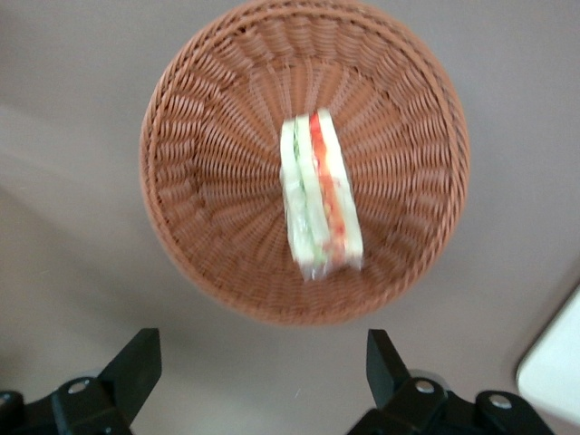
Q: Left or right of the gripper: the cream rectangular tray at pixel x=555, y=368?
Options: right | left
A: right
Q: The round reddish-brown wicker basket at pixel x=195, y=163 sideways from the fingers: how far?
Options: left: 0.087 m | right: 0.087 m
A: left: 0.087 m
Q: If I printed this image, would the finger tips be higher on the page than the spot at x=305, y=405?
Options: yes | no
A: yes
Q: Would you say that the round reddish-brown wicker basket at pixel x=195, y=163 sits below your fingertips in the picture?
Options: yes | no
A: no
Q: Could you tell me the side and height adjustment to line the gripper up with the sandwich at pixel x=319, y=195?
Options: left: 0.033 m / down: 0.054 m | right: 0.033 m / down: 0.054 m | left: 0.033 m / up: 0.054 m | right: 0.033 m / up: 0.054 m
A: right: 0.033 m / up: 0.054 m
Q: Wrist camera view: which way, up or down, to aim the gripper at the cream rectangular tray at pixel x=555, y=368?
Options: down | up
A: down
